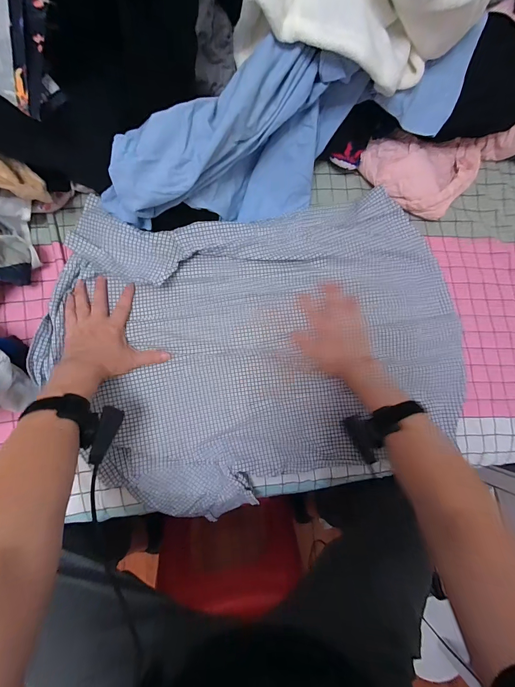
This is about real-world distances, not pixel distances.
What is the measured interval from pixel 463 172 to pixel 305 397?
1.711ft

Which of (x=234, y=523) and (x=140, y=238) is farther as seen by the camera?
(x=234, y=523)

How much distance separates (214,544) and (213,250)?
990 millimetres

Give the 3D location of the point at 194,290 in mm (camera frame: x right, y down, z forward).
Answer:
(-110, -92, 527)

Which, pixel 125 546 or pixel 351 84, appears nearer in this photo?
pixel 351 84

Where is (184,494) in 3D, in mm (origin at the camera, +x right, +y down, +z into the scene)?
(-120, 246, 490)

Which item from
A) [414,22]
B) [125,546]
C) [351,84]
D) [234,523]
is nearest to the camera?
[414,22]

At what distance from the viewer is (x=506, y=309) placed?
58.2 cm

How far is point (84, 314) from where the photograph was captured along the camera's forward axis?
49.0 cm

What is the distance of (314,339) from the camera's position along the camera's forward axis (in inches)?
21.19

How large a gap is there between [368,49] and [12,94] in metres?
0.415

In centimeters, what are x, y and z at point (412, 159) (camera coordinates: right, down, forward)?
(27.4, -32.4, 53.2)

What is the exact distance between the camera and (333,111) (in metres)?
0.490

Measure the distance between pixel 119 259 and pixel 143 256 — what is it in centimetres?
4.3

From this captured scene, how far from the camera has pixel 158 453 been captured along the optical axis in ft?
1.599

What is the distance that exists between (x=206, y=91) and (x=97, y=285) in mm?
344

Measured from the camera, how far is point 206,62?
419mm

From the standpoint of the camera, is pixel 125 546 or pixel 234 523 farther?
pixel 234 523

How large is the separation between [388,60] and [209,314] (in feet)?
1.414

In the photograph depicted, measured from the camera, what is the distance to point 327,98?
1.576 ft

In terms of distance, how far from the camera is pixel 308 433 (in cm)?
50.9

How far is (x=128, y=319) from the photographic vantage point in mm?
519

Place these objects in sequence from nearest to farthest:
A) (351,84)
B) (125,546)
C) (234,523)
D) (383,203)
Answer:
(351,84) < (383,203) < (125,546) < (234,523)
